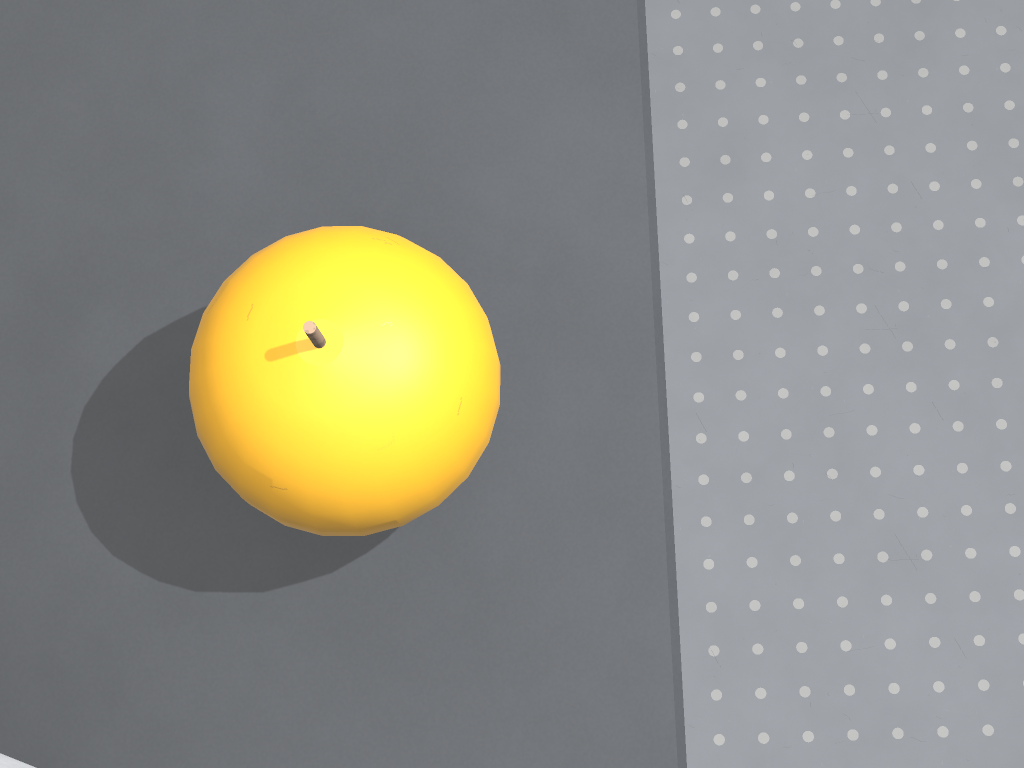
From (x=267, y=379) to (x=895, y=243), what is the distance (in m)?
0.984

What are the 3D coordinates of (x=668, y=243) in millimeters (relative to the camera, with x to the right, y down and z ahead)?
(115, -103, 1268)

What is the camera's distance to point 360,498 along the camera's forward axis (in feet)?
1.112

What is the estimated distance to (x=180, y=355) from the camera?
396mm

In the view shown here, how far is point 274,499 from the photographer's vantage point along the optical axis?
1.122 feet

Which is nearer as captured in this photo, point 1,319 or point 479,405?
point 479,405

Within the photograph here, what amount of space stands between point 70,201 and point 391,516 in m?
0.123

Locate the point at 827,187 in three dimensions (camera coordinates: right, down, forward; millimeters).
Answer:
(232, -145, 1269)

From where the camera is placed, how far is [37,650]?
1.252 ft

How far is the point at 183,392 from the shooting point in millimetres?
394

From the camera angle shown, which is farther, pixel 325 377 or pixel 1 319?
pixel 1 319

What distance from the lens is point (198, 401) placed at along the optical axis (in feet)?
1.134

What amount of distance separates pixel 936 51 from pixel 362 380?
3.443 feet

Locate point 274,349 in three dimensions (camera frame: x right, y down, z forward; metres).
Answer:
(-0.046, -0.007, 0.333)

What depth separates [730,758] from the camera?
1.173m

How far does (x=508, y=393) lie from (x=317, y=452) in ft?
0.223

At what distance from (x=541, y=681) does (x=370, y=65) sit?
0.495 ft

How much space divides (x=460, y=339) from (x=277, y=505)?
0.162 feet

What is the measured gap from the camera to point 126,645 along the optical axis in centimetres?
38.0

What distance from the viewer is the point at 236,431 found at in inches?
13.27

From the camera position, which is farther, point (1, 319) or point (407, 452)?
point (1, 319)
